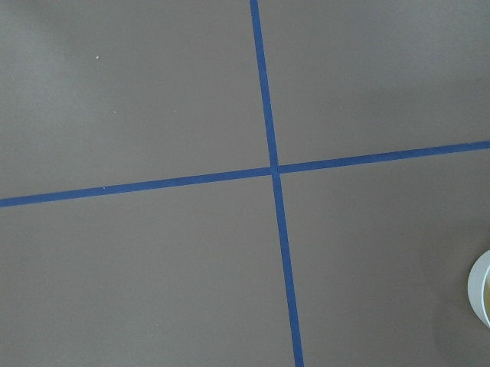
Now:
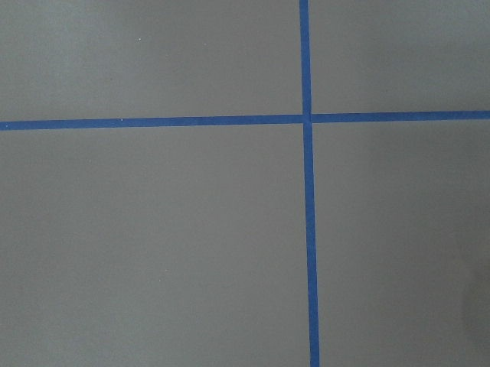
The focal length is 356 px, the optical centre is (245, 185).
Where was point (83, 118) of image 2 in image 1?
[68, 189]
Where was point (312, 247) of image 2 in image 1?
[292, 289]
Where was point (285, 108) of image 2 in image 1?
[254, 163]
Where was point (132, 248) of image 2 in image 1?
[125, 308]
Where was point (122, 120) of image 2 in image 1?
[104, 188]
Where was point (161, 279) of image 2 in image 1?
[154, 334]
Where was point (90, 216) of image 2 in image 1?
[83, 281]
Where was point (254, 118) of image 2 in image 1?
[226, 175]
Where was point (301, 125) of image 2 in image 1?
[270, 176]
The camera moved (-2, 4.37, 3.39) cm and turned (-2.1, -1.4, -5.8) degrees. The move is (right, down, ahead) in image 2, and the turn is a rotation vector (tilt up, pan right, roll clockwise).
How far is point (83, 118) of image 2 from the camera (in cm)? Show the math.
In image 1: (68, 189)
Lens distortion: small
Corrected for the turn = (68, 189) rotated by (2.1, 1.4, 5.8) degrees = (80, 159)
Parallax in y = 159 - 118 = 41 px
Pixels from centre = 159 - 185 = -26 px
Depth = (focal length * move down - pixels from centre * move ahead) / parallax = (356 * 4.37 - (-26) * 3.39) / 41 = (1555.72 - (-88.14)) / 41 = 1643.86 / 41 = 40.1 cm
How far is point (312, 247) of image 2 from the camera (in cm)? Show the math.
In image 1: (292, 289)
Lens distortion: small
Corrected for the turn = (292, 289) rotated by (2.1, 1.4, 5.8) degrees = (290, 280)
Parallax in y = 280 - 247 = 33 px
Pixels from centre = 280 - 185 = 95 px
Depth = (focal length * move down - pixels from centre * move ahead) / parallax = (356 * 4.37 - 95 * 3.39) / 33 = (1555.72 - 322.05) / 33 = 1233.67 / 33 = 37.4 cm
